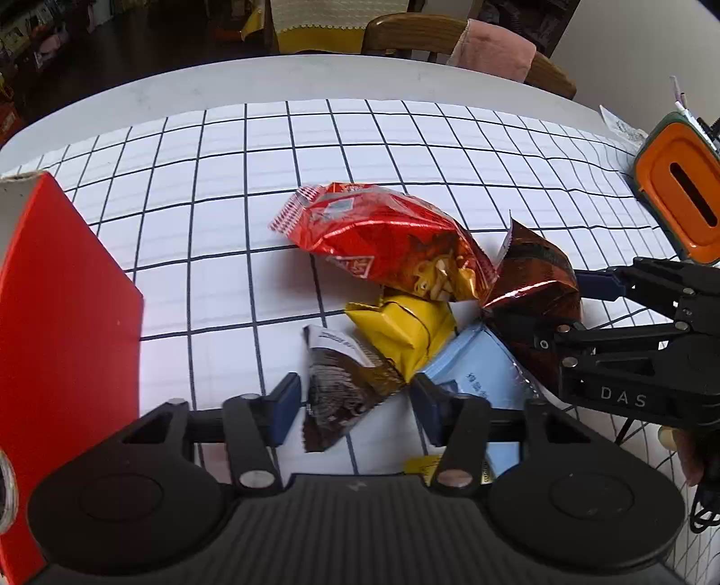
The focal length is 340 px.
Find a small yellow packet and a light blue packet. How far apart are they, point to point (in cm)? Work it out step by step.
Small yellow packet: at (408, 327), depth ≈ 15.8 cm
Light blue packet: at (473, 364), depth ≈ 16.0 cm
Gap across the image ≈ 3.9 cm
Depth gap = 16.0 − 15.8 = 0.2 cm
Distance = √(gap across the image² + depth gap²) = √(3.9² + 0.2²) = 3.9 cm
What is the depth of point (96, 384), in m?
0.11
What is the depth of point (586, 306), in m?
0.23
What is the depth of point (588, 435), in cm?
6.6
